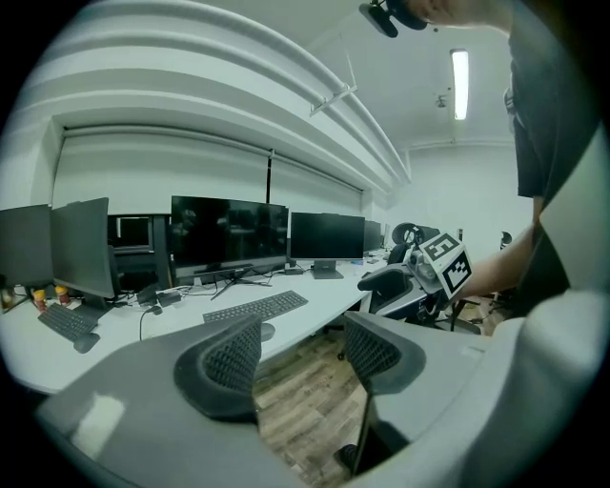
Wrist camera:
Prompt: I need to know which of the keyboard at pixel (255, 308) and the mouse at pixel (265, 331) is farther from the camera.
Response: The keyboard.

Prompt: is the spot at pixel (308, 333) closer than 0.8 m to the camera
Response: Yes.

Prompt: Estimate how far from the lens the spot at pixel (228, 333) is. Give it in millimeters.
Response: About 62 mm.

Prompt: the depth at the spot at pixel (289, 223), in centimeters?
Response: About 96.4 cm.

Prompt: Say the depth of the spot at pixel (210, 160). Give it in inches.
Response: About 34.8 in.

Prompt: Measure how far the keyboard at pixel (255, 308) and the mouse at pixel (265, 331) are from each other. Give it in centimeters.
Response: About 15.1 cm.

